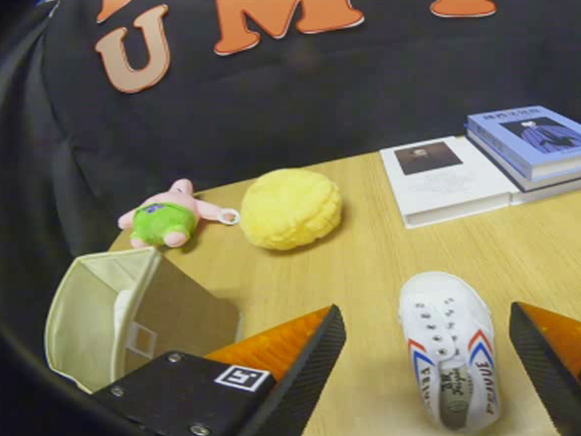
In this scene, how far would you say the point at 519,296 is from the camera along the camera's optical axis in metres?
0.284

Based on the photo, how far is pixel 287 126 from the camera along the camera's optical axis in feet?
2.692

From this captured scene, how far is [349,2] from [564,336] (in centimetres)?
80.6

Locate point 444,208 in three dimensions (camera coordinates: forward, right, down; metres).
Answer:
(0.434, 0.221, -0.015)

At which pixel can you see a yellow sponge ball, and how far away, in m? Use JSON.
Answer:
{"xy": [290, 208], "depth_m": 0.450}

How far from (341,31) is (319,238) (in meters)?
0.554

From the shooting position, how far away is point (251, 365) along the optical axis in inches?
4.17

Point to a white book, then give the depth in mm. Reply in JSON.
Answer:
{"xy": [441, 178], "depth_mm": 498}

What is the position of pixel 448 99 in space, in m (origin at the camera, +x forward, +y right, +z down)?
(0.700, 0.377, -0.351)

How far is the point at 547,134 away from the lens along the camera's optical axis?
1.341ft

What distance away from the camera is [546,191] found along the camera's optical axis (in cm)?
37.9

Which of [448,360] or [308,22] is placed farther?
[308,22]

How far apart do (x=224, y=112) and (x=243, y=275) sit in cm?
52.4

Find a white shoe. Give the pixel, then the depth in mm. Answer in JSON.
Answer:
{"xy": [450, 346], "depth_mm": 213}

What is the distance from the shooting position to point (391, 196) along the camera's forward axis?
54.4cm

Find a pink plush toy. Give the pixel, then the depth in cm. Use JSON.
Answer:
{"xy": [172, 217], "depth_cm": 58.1}

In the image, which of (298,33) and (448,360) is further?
(298,33)

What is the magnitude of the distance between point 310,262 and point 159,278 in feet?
0.763

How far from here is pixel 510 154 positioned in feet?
1.352

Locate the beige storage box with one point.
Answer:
(111, 312)

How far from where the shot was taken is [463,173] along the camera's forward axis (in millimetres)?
488

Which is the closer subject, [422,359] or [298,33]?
[422,359]
